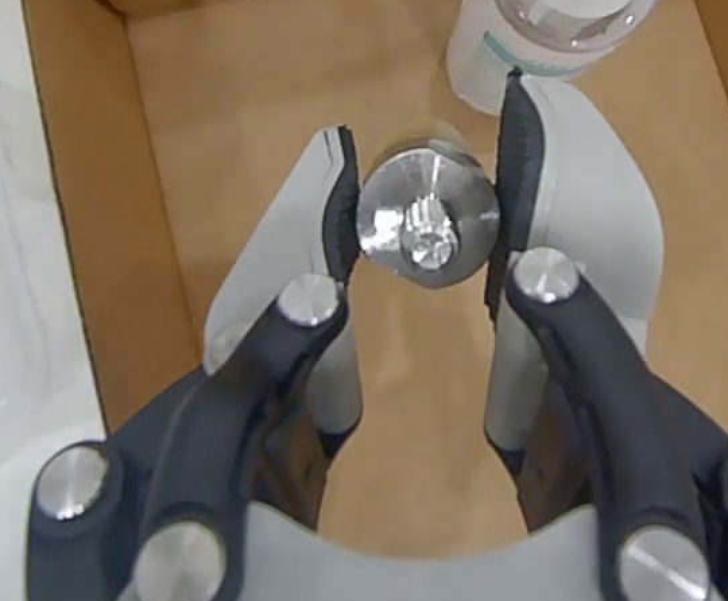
Seen from the camera, pixel (701, 22) lies at a depth of 21 cm.
From pixel (177, 163) to pixel (574, 545) it is 19 cm.
Measured from the camera, pixel (177, 163) is 22 cm away.
The direct distance between pixel (426, 357) and pixel (128, 371) works out to 9 cm.
